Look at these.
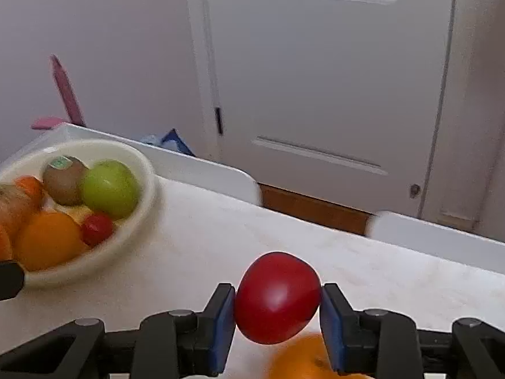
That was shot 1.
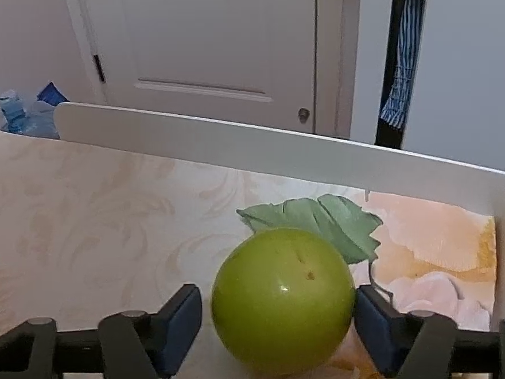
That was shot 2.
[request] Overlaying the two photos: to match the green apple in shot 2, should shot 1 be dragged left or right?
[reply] right
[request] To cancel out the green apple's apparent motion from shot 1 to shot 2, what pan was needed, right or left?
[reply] right
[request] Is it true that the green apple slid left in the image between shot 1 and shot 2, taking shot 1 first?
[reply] no
